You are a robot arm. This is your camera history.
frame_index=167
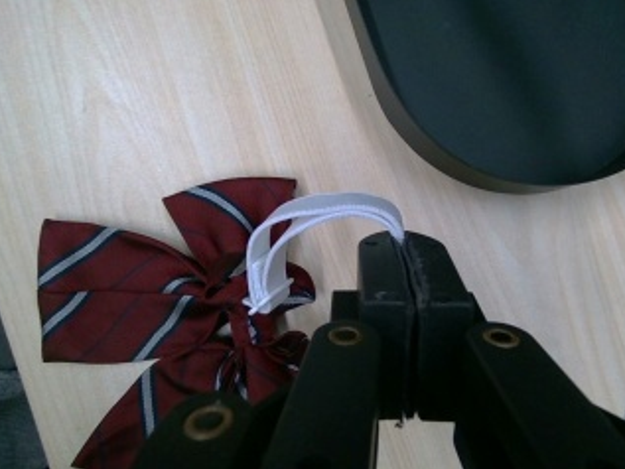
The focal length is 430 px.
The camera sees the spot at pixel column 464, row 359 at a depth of 70mm.
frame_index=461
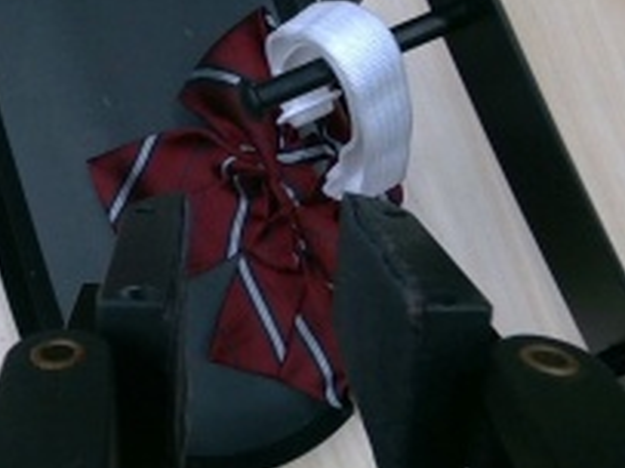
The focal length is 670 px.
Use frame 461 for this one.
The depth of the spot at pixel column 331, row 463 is 298mm.
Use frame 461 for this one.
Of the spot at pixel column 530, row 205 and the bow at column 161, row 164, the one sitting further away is the bow at column 161, row 164.
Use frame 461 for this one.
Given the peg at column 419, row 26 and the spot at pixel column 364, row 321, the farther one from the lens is the peg at column 419, row 26.
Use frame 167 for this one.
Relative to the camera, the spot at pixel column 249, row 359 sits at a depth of 188mm.
